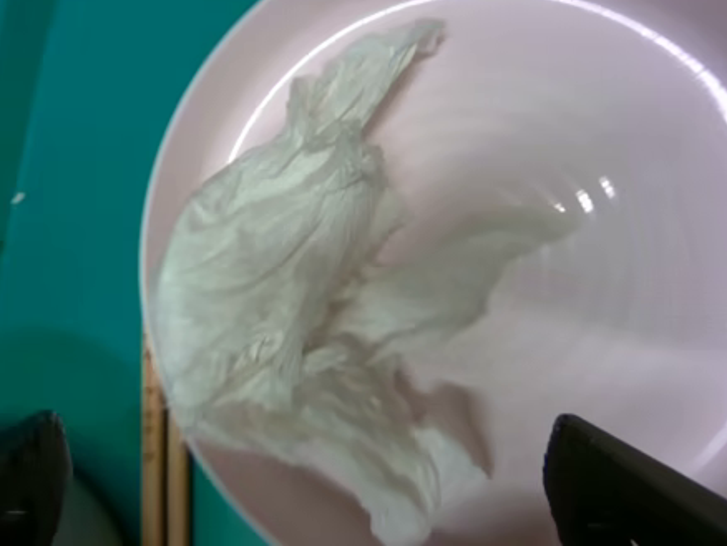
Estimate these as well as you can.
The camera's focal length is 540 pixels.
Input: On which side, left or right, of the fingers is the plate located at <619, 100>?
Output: right
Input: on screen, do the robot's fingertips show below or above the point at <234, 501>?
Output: above
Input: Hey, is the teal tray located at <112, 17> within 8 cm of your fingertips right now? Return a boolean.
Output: false
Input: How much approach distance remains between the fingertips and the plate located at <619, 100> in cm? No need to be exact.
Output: ~8 cm
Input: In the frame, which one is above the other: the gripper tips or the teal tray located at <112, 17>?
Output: the teal tray located at <112, 17>
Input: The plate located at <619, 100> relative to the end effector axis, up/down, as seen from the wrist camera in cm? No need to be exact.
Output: 5 cm up
